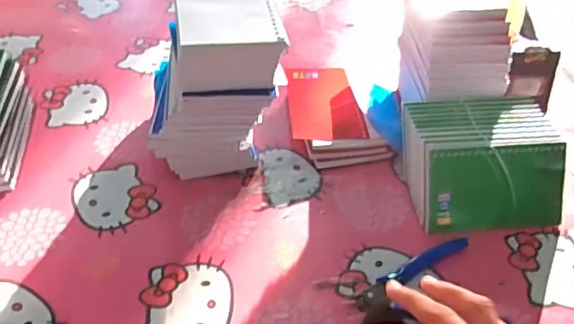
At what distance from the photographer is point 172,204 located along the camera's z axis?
49.8 cm

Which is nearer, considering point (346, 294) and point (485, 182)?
point (346, 294)

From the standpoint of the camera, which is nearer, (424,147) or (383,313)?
(383,313)

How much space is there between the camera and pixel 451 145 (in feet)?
1.542

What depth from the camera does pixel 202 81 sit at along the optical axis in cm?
42.8

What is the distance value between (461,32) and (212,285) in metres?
0.345

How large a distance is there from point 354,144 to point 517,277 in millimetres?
195

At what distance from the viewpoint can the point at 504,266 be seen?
1.506 feet

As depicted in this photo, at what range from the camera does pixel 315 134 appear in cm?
54.0

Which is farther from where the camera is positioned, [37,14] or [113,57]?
[37,14]

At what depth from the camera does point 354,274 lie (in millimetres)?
447

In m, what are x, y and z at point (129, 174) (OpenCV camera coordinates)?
(-0.158, 0.012, 0.524)

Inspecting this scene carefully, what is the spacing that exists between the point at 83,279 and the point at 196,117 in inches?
6.51

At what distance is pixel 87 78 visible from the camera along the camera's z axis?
63.3cm

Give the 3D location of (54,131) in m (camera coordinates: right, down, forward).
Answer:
(-0.253, -0.033, 0.564)

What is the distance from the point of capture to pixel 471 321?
1.033ft

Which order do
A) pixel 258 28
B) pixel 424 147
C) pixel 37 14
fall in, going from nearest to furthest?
pixel 258 28 → pixel 424 147 → pixel 37 14

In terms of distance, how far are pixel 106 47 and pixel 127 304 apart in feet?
1.287

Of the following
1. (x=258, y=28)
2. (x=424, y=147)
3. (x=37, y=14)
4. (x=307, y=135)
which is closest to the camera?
(x=258, y=28)

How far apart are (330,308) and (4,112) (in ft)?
1.180

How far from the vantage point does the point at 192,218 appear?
0.486m

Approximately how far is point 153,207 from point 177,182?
36 mm

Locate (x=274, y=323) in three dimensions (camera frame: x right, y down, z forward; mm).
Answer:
(-10, 128, 414)
